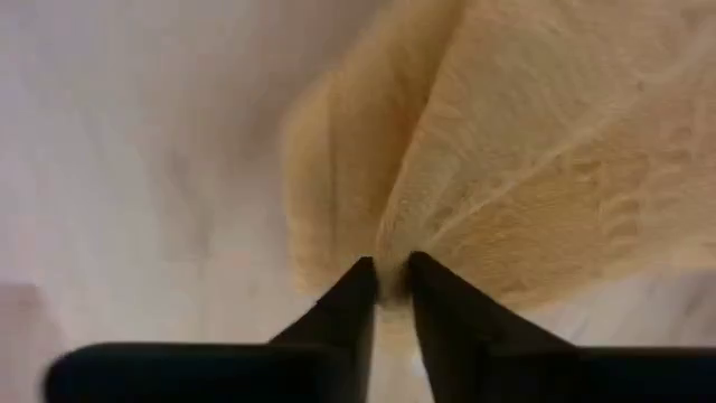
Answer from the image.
> What's nearer the camera in this picture, pixel (191, 40) or pixel (672, 130)?
pixel (191, 40)
> What's farther from the viewpoint: pixel (172, 225) or pixel (667, 265)?
pixel (667, 265)
> Camera distance of pixel (628, 160), in centimeters? A rough figure will do. Just the number.
11
> How far are pixel (312, 66) and pixel (628, 160) from each other, in centimeters? A rough figure will do. Just the number.
10
> Depth to pixel (312, 66), please. Measure in centimeters. A rough figure will do. Just the number.
9
